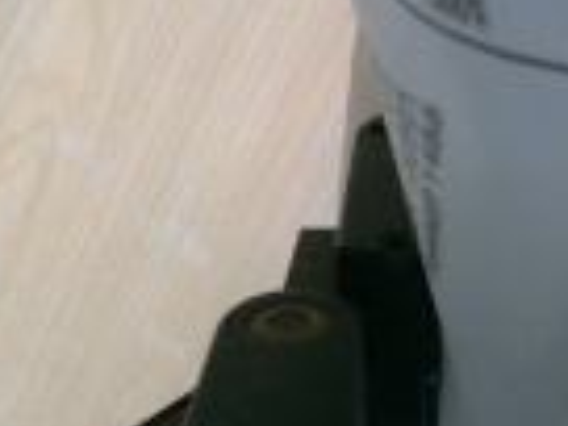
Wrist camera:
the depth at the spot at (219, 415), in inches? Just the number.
2.6
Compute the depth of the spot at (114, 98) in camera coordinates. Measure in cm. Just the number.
31.4
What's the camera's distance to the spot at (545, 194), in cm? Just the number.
6.4
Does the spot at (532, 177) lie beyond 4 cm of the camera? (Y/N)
Y.
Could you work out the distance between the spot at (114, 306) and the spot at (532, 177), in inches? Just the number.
14.3
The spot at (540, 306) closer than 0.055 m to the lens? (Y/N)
N.
